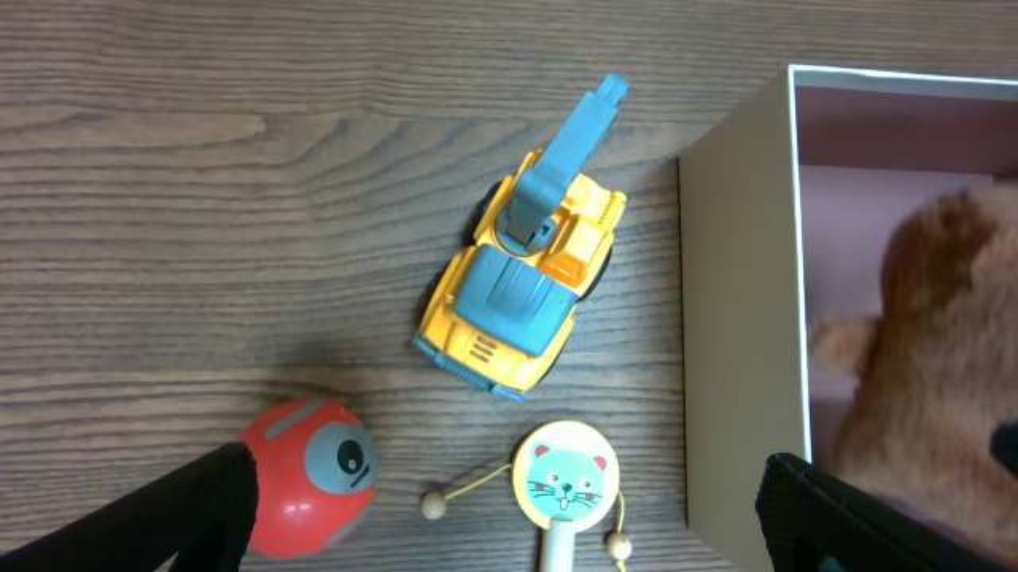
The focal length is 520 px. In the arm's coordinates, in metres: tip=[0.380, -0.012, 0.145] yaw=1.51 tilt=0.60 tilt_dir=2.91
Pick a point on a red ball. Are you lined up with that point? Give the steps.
Red ball: at (309, 442)
Going straight down, the gripper lands at: (471, 399)
Error right in the picture ≈ -0.060 m
Error up in the picture ≈ -0.012 m
Picture right, in the arm's axes = (cos(yaw), sin(yaw)) = (cos(1.51), sin(1.51)) = (0.061, 0.998)
Picture up, in the arm's axes = (-sin(yaw), cos(yaw)) = (-0.998, 0.061)
Move = error right × picture right + error up × picture up = -0.060 × (0.061, 0.998) + (-0.012) × (-0.998, 0.061) = (0.008, -0.061) m
Goal = tip + move = (0.380, -0.012) + (0.008, -0.061) = (0.388, -0.073) m
Length of the move = √(0.008² + (-0.061)²) = 0.062 m
Lined up (within 0.02 m)? 0.062 ≥ 0.02, so no
